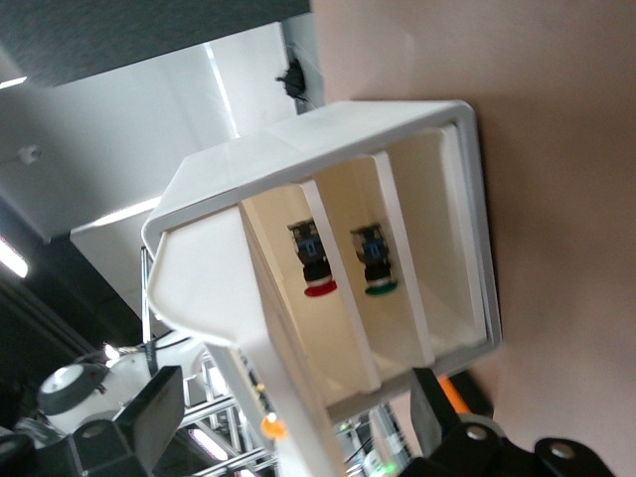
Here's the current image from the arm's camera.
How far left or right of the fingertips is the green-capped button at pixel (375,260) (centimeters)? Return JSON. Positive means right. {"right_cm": 7.0}
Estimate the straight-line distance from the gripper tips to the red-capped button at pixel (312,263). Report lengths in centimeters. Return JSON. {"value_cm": 23.7}
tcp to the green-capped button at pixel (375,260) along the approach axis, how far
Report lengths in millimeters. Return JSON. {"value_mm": 268}
